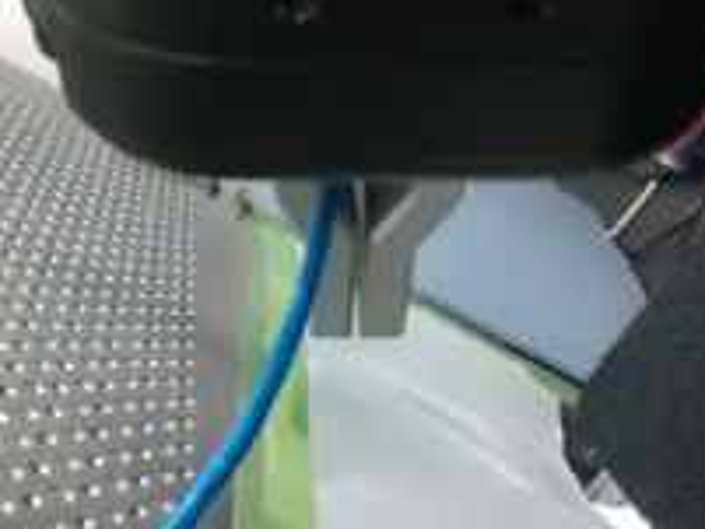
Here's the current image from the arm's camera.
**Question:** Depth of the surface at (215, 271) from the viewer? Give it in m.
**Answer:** approximately 0.663 meters

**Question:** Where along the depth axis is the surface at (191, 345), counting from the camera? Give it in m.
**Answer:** approximately 0.551 meters

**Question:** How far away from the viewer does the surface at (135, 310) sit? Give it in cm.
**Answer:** approximately 54.5 centimeters

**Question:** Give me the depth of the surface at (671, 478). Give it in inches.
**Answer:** approximately 30.8 inches

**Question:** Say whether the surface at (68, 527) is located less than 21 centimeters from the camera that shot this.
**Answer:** nope

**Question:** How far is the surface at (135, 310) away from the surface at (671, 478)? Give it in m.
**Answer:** approximately 0.433 meters

